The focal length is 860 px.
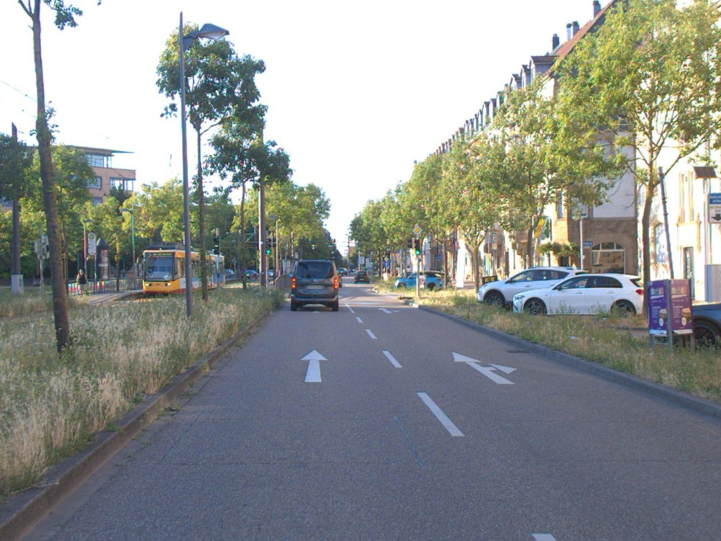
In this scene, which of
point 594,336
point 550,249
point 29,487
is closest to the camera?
point 29,487

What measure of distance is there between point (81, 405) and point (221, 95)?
643 inches

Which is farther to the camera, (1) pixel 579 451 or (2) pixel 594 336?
(2) pixel 594 336

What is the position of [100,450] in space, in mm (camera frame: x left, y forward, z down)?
(2033, 6647, 1339)

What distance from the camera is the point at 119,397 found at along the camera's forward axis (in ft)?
25.6

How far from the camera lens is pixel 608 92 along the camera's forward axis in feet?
70.0

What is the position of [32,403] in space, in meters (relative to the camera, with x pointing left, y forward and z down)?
(2.79, 7.20, 1.07)

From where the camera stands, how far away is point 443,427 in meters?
8.46

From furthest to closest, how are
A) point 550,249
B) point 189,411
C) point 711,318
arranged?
point 550,249
point 711,318
point 189,411

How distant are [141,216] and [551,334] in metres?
61.7

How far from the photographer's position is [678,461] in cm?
708

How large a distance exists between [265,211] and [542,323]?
30.0m

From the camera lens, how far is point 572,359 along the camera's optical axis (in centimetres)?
1500

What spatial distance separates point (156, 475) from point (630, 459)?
3816 millimetres

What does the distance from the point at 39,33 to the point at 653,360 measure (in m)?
9.38

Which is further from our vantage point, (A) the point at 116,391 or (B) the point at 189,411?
(B) the point at 189,411

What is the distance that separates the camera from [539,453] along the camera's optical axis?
7343 mm

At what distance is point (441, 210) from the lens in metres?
49.1

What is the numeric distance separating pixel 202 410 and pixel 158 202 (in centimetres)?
6400

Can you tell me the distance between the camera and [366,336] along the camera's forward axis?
20.5 metres

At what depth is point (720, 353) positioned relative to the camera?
13.3 metres

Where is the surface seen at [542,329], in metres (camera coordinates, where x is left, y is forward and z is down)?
(-3.91, 18.55, 1.21)

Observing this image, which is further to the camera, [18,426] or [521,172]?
[521,172]
